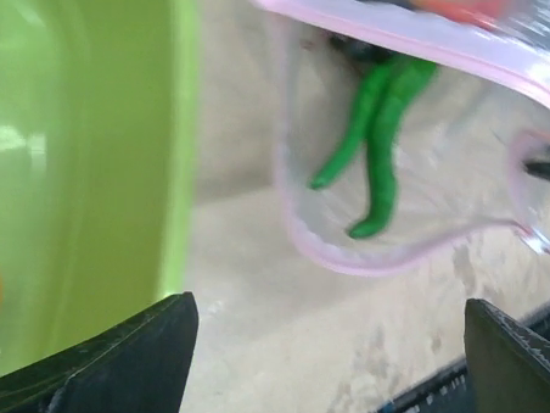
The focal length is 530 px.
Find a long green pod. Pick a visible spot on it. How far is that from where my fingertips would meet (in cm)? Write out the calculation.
Where the fingertips would meet: at (328, 306), depth ~ 14.8 cm
Long green pod: at (375, 83), depth ~ 32.6 cm
Ahead = object depth - fingertip depth = 32.6 - 14.8 = 17.8 cm
Right of the fingertips ~ 2.0 cm
Down from the fingertips ~ -10.9 cm
Straight-line distance = sqrt(ahead**2 + right**2 + down**2) = sqrt(17.8**2 + 2.0**2 + (-10.9)**2) = 21.0 cm
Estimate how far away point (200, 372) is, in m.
0.29
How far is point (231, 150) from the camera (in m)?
0.29
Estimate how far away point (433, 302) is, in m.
0.43
